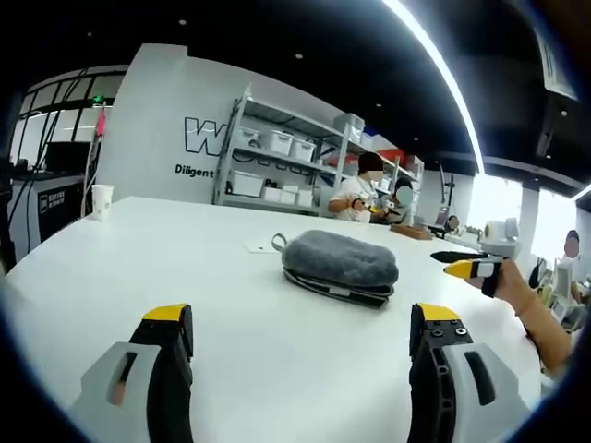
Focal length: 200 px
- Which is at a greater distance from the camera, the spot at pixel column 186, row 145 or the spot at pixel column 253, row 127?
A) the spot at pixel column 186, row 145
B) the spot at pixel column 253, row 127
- B
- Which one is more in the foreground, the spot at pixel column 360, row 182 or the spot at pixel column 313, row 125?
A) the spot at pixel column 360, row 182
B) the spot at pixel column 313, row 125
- A
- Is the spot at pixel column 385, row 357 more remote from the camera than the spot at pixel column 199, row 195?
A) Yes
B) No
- B
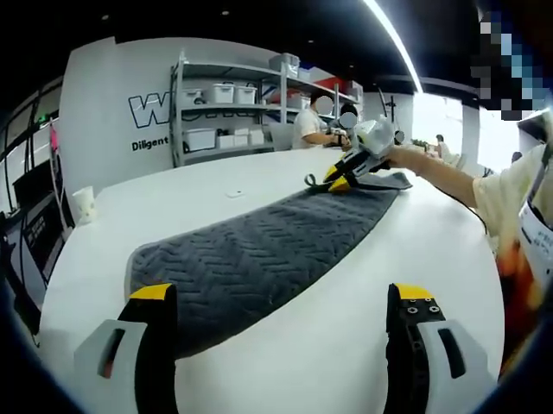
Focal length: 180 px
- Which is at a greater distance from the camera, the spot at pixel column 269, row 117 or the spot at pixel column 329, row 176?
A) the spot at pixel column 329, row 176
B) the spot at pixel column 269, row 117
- B
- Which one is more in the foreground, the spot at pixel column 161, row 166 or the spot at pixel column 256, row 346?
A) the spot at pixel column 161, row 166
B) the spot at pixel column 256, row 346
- B
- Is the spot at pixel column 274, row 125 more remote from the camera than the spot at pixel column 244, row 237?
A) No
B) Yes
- B
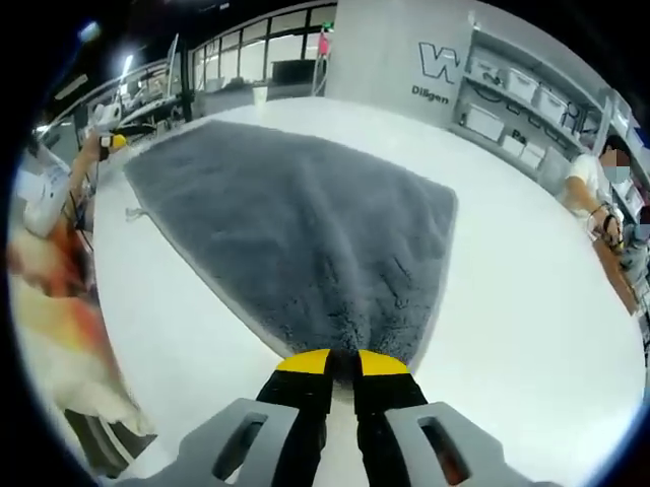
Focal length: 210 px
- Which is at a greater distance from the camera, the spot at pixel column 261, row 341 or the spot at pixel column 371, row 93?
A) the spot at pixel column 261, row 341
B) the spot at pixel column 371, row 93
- B
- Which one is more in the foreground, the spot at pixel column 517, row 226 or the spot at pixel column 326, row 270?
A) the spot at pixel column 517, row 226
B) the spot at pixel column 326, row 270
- B
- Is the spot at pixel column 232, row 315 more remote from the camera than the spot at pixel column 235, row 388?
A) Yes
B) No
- A
